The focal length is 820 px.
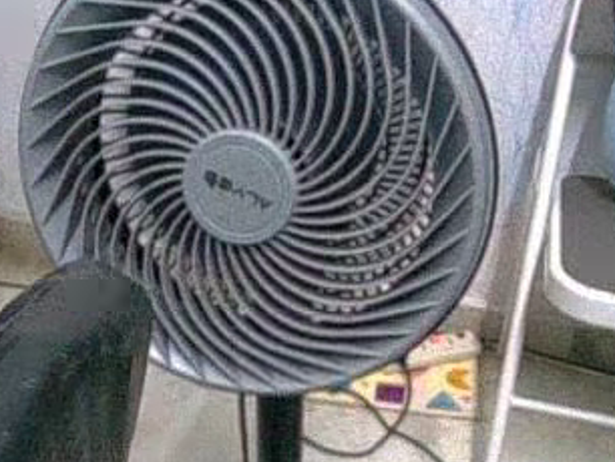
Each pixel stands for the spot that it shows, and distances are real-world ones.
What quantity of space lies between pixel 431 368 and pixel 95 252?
2.922ft

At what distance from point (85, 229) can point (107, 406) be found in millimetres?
391

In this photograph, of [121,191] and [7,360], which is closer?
[7,360]

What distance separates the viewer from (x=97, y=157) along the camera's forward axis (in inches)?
17.38

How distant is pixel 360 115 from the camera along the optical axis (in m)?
0.404

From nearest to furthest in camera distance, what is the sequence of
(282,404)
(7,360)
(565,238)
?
(7,360), (282,404), (565,238)

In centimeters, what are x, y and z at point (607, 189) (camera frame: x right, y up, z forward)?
(39.1, 5.3, 105.0)

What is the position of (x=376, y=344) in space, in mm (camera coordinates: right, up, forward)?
(37, -61, 433)

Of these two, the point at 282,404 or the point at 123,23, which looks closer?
the point at 123,23

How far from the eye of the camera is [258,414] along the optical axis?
0.650 metres

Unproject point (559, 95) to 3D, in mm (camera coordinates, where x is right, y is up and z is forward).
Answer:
(318, 170, 1026)

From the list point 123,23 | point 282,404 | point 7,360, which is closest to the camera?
point 7,360

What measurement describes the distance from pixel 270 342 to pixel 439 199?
0.405 feet

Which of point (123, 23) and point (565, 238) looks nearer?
point (123, 23)

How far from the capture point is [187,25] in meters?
0.412

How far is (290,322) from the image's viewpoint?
443mm

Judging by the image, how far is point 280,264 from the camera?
430mm

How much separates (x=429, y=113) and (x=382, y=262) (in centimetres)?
7.9

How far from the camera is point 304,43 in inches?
15.69

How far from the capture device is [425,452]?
44.29 inches

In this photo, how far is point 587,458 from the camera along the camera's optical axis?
3.631ft

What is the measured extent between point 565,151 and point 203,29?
0.796 metres

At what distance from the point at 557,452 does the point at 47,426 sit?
1153mm
